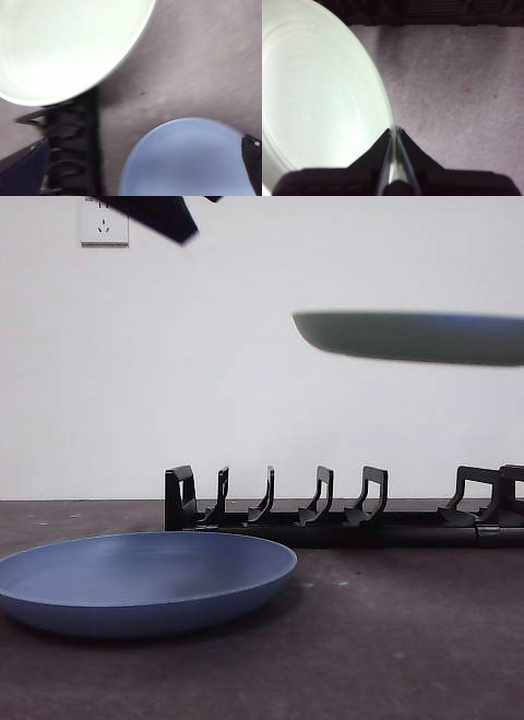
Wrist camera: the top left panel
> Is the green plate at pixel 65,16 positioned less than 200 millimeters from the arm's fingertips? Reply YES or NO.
NO.
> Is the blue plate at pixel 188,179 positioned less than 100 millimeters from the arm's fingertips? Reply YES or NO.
NO.
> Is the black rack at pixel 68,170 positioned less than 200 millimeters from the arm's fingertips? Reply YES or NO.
NO.
